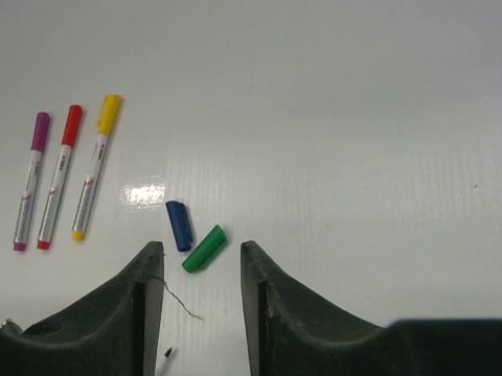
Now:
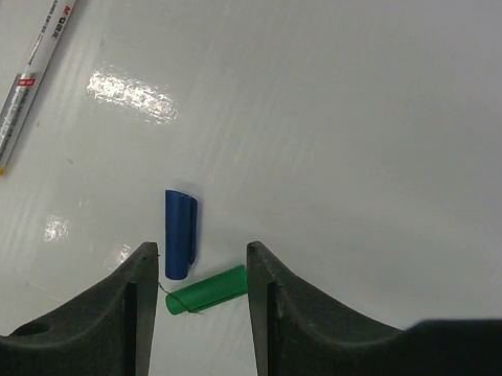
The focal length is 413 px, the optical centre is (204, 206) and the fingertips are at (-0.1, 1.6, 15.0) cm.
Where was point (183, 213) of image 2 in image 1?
[178, 211]
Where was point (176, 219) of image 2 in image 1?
[175, 215]
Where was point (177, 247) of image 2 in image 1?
[179, 230]
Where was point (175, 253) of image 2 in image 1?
[179, 234]
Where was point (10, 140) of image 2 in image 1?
[85, 215]
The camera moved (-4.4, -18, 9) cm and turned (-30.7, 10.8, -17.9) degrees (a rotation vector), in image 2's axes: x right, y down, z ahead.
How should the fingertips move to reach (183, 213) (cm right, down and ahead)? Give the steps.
Same point in image 1: (178, 211)
Lens distortion: small
Without the rotation = (178, 211) rotated by (30.7, -10.8, 17.9) degrees = (126, -58)
Shift in y = -58 - 213 = -271 px
Pixels from centre = -58 - 206 = -264 px
Depth = (focal length * move down - pixels from centre * move ahead) / shift = (413 * (-18) - (-264) * 9) / (-271) = (-7434 - (-2376)) / (-271) = -5058 / (-271) = 18.7 cm
Right of the camera = (x - centre x) * depth / focal length = (183 - 204) * 18.7 / 413 = -1.0 cm
Down from the camera = (y - centre y) * depth / focal length = (213 - 206) * 18.7 / 413 = 0.3 cm
From the fingertips = (right, down, depth) - fingertips = (-1.0, 0.3, 18.7) - (-0.1, 1.6, 15.0) = (-0.9, -1.3, 3.7) cm
Would the fingertips close on that exact spot? no
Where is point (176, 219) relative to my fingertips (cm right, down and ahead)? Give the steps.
Same point in image 1: (175, 215)
Lens distortion: small
Without the rotation = (175, 215) rotated by (30.7, -10.8, 17.9) degrees = (121, -54)
Shift in y = -54 - 219 = -273 px
Pixels from centre = -54 - 206 = -260 px
Depth = (focal length * move down - pixels from centre * move ahead) / shift = (413 * (-18) - (-260) * 9) / (-273) = (-7434 - (-2340)) / (-273) = -5094 / (-273) = 18.7 cm
Right of the camera = (x - centre x) * depth / focal length = (176 - 204) * 18.7 / 413 = -1.3 cm
Down from the camera = (y - centre y) * depth / focal length = (219 - 206) * 18.7 / 413 = 0.6 cm
From the fingertips = (right, down, depth) - fingertips = (-1.3, 0.6, 18.7) - (-0.1, 1.6, 15.0) = (-1.2, -1.0, 3.7) cm
Would the fingertips close on that exact spot? no
